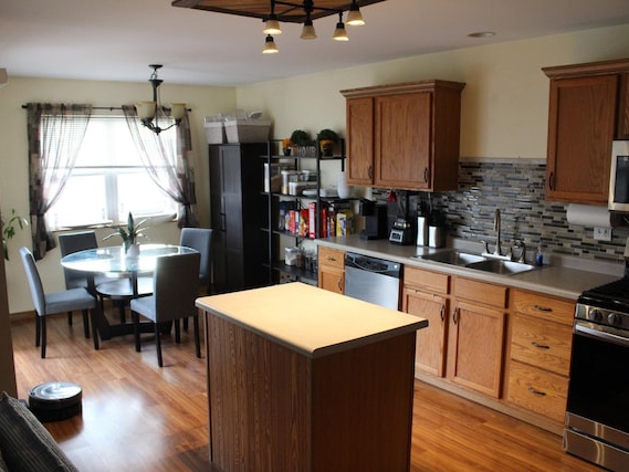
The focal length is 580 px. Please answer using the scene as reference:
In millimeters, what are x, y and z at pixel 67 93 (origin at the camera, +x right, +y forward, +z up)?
(-2512, 5926, 1453)

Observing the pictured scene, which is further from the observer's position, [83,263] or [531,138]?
[83,263]

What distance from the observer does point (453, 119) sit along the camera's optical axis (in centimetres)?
438

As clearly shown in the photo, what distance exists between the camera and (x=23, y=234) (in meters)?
5.78

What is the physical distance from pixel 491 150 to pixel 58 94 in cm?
428

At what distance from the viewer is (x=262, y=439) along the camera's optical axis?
2719mm

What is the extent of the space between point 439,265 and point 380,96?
1.47 metres

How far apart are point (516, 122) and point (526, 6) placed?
1155 mm

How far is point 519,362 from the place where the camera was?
3.61m

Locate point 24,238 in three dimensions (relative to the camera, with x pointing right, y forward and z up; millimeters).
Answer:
(-2891, 5799, -22)

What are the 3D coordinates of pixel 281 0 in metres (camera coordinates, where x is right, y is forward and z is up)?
(-0.14, 2.39, 0.96)

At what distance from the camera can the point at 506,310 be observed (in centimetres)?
365

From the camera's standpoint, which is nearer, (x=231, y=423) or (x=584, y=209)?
(x=231, y=423)

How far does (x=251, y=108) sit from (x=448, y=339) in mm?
3864

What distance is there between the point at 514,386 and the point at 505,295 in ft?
1.86

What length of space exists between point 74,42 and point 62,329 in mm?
2873

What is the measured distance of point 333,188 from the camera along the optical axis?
5.56 meters

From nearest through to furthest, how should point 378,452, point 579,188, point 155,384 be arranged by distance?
point 378,452, point 579,188, point 155,384

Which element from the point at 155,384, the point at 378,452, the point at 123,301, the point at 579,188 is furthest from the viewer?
the point at 123,301

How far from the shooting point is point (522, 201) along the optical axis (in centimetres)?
410

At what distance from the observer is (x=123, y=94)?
6.22 m

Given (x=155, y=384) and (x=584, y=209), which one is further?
(x=155, y=384)

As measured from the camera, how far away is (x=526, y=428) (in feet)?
11.8
